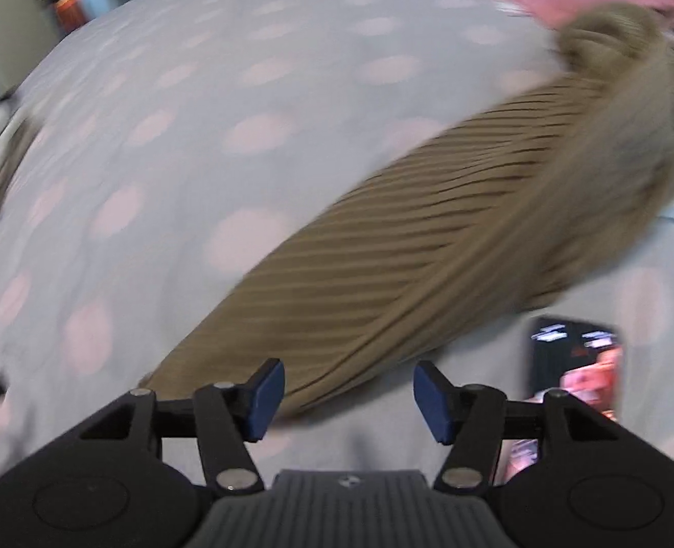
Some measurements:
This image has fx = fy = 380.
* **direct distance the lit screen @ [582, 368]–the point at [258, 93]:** 412 millimetres
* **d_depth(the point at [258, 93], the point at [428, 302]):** 202 millimetres
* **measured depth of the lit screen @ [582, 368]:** 185 millimetres
